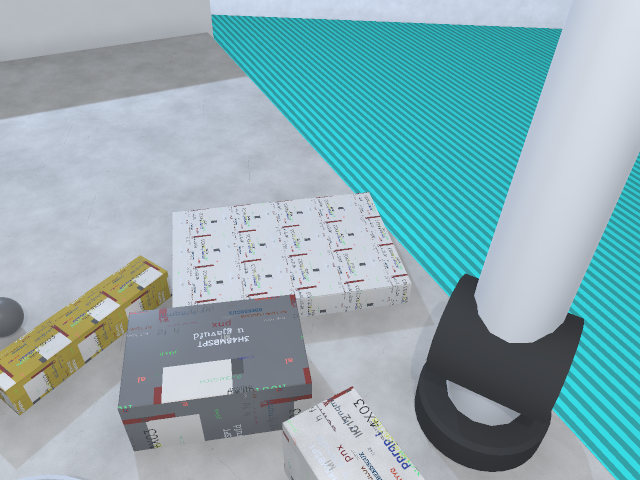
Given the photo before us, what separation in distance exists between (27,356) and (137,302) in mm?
108

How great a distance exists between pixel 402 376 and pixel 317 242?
18.3cm

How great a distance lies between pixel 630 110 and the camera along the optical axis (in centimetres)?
30.3

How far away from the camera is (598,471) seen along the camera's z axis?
453 mm

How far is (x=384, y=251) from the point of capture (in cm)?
61.4

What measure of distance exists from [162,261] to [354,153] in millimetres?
1475

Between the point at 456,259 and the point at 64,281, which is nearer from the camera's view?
the point at 64,281

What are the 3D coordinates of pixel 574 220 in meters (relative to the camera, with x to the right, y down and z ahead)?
(0.158, -0.012, 0.338)

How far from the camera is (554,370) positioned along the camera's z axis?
37.6cm

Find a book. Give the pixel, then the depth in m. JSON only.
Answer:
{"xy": [288, 255], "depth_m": 0.605}

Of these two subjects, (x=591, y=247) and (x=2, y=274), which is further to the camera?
(x=2, y=274)

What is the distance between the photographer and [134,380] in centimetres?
43.5

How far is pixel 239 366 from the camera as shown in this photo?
447 mm

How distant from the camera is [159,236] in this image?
0.669m

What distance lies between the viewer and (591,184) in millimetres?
326

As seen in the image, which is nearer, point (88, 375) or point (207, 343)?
point (207, 343)

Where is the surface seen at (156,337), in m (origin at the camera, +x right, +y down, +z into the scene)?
(-0.140, 0.084, 0.468)

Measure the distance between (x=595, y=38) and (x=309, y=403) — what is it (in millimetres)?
333
